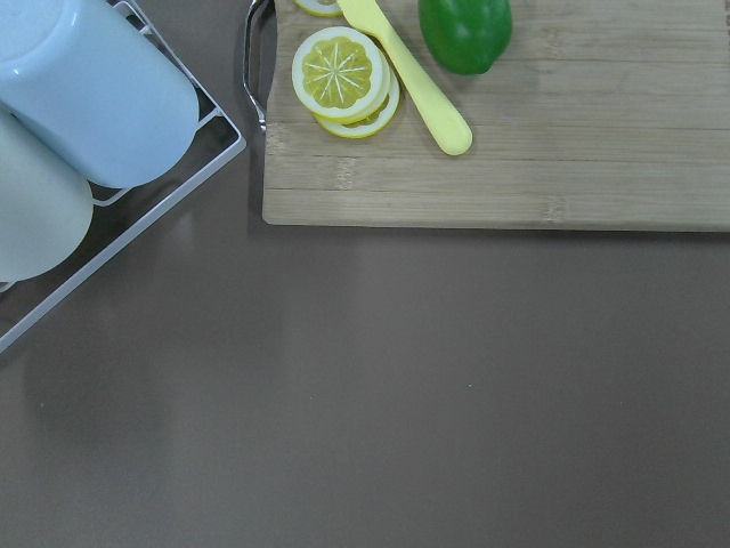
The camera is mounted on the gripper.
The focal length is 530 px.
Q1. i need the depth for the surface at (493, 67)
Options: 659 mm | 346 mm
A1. 346 mm

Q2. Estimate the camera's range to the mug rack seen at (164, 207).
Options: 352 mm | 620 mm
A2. 352 mm

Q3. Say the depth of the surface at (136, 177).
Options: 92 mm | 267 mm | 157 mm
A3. 267 mm

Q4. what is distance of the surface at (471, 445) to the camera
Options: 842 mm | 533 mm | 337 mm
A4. 337 mm

